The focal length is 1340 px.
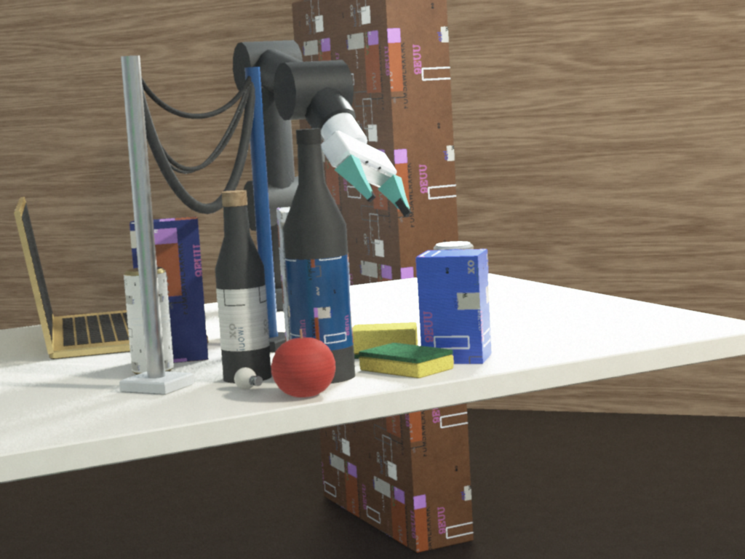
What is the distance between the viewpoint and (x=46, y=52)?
574.6cm

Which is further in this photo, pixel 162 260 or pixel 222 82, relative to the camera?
pixel 222 82

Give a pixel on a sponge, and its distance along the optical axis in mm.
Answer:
(383, 335), 1725 mm

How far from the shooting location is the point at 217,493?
4.339 m

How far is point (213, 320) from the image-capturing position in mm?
2111

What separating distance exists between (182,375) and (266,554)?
87.17 inches

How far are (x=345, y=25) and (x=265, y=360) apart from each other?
2.214m

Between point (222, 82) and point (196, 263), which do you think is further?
point (222, 82)

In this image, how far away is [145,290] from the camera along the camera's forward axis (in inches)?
62.87

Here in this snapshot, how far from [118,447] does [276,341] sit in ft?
1.446

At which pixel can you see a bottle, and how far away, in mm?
(318, 260), 1572 mm

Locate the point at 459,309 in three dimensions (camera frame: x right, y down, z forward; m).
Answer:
(0.107, 0.037, 1.651)

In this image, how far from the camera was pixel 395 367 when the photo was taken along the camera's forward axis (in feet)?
5.298

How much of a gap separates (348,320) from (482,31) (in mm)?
3619

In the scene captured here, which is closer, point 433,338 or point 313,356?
point 313,356

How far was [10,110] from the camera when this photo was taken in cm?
585.3

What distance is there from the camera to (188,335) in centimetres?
177.8

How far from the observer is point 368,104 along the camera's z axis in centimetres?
362.4

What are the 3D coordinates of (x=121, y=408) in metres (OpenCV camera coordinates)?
(-0.285, 0.147, 1.526)
